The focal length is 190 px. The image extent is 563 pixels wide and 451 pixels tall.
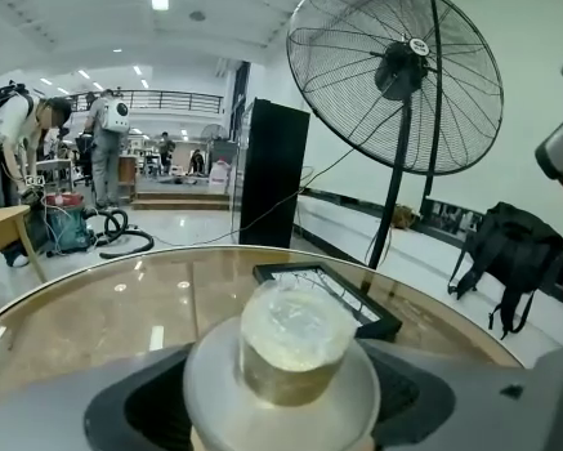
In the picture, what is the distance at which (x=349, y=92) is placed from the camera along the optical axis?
0.56m

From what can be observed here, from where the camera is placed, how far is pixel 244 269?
309 millimetres

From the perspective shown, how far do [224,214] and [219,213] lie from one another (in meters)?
0.11

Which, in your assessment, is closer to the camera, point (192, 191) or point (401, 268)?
point (401, 268)

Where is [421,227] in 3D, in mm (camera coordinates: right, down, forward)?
(986, -3, 1204)

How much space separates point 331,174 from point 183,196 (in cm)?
225.8

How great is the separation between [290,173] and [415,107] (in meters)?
0.88

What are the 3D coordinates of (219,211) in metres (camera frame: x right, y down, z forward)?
(-0.907, -0.207, 2.776)

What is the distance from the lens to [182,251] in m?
0.31

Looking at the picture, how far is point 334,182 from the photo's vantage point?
1914mm

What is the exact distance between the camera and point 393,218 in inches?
47.40

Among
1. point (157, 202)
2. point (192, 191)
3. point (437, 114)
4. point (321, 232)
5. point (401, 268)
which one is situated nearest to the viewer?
point (437, 114)

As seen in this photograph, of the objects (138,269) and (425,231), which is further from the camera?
(425,231)

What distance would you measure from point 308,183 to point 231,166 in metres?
1.81

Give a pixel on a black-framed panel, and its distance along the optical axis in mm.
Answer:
[335, 291], 231 mm

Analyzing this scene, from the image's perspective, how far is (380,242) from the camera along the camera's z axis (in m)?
0.70

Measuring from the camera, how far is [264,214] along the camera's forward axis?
1.37 m

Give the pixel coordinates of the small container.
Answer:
(280, 410)

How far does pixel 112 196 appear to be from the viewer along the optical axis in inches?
89.43
